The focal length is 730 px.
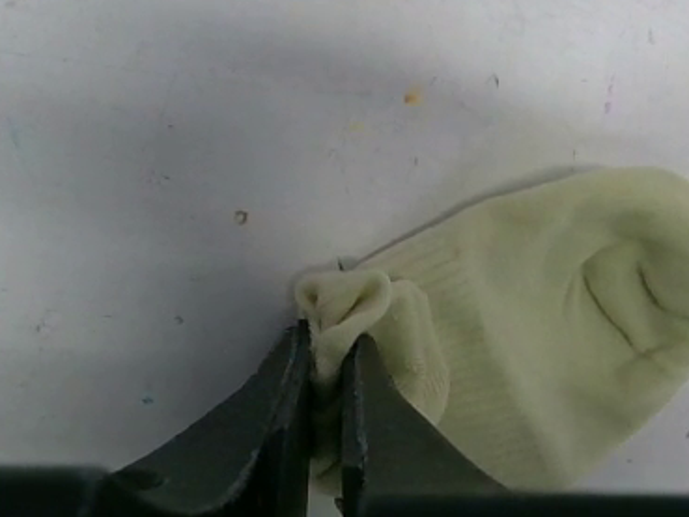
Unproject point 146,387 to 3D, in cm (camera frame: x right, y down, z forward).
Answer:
(-3.9, 2.5, 14.3)

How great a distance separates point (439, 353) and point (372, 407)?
2.74 inches

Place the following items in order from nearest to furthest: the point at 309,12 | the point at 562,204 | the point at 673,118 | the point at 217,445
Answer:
the point at 217,445 < the point at 309,12 < the point at 562,204 < the point at 673,118

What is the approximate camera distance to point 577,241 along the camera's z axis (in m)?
0.17

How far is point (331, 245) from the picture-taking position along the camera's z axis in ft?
0.51

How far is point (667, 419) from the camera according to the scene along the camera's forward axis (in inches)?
9.02

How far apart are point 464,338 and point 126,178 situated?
0.08 m

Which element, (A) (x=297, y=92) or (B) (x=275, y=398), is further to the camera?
(A) (x=297, y=92)

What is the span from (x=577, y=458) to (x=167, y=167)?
0.13 meters

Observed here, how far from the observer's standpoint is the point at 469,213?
0.535 ft

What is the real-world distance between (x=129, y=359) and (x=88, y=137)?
0.140ft

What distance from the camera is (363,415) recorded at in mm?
97

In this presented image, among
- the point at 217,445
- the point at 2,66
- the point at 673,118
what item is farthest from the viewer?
the point at 673,118

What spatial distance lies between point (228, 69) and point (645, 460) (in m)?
0.18

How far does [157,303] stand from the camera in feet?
0.46

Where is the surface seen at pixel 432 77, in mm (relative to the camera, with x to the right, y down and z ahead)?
(19, -38, 154)

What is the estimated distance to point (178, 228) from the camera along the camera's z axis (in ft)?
0.45

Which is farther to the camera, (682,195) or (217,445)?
(682,195)

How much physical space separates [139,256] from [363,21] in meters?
0.06

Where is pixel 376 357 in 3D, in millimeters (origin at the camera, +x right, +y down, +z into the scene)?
(5, 17, 125)

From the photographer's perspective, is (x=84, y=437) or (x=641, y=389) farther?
(x=641, y=389)

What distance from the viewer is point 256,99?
0.14 m

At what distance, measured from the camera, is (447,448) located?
0.283ft
